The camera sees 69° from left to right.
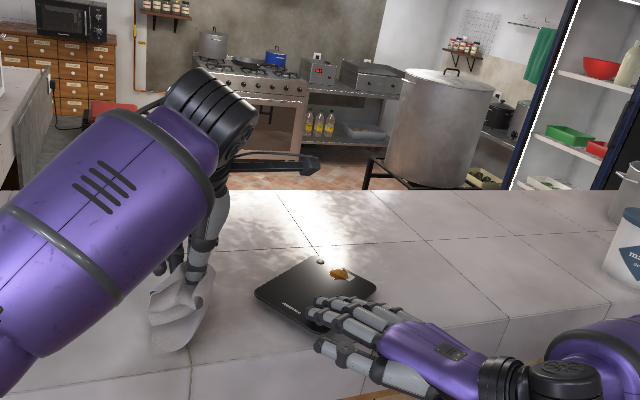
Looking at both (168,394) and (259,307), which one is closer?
(168,394)

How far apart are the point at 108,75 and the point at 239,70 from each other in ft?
3.496

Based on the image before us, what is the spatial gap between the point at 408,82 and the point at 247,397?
6.067 ft

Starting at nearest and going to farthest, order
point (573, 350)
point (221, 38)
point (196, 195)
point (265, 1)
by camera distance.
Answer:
point (196, 195) < point (573, 350) < point (221, 38) < point (265, 1)

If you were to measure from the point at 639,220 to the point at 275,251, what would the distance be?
3.009ft

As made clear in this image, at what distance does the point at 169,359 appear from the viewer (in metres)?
0.725

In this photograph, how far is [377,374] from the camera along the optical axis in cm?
68.8

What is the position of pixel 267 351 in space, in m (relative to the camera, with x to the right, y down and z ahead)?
(-0.088, 0.253, 0.777)

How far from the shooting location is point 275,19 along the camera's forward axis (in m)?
4.535

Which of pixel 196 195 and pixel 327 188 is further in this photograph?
pixel 327 188

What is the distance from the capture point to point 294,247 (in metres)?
1.104

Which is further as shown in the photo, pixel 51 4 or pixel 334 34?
pixel 334 34

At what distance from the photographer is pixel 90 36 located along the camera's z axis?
3512mm

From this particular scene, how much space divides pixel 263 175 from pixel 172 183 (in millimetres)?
3919

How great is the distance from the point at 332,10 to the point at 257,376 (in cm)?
451.2

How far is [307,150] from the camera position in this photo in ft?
17.045

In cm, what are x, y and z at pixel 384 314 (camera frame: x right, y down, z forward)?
(11.1, 19.8, 80.2)

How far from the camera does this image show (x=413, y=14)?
5055 mm

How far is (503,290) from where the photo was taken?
1089 millimetres

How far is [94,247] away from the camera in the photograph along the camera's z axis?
0.367 m

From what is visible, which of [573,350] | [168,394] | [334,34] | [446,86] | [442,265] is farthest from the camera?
[334,34]

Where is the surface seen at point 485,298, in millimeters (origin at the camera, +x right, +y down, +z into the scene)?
(372, 221, 1044)

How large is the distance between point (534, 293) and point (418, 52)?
15.203 feet
